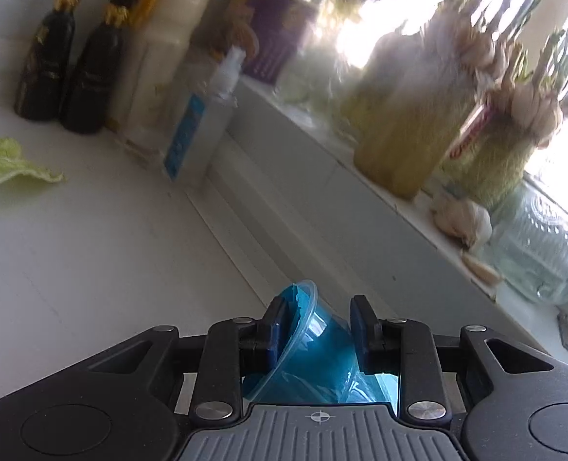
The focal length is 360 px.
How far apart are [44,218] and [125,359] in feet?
0.618

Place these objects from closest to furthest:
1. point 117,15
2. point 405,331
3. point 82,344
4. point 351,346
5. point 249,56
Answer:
point 405,331
point 351,346
point 82,344
point 117,15
point 249,56

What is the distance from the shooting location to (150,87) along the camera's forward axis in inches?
12.69

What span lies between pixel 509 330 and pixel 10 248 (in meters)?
0.295

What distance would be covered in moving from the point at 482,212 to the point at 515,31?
0.138 m

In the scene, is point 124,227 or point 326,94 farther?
point 326,94

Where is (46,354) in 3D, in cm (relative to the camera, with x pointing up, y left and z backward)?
(-6.0, 11.7, -14.2)

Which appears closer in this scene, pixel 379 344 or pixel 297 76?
pixel 379 344

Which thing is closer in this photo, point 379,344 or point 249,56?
point 379,344

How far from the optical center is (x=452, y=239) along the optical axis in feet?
0.713

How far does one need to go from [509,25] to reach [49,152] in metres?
0.379

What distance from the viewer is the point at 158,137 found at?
33.0 cm

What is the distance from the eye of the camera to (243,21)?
32.2 centimetres

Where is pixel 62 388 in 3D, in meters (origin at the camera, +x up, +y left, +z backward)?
(-0.032, 0.046, -0.059)

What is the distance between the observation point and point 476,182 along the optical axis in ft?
0.742

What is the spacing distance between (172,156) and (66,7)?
7.33 inches

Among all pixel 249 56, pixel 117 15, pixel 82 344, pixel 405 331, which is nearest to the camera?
pixel 405 331

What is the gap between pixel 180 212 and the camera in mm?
300

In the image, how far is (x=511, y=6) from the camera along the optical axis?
0.605ft

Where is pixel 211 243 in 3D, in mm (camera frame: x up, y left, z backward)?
(-10, 58, -286)

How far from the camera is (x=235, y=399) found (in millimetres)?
63

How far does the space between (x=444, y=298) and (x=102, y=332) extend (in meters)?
0.191

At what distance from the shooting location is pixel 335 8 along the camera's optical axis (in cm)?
29.7
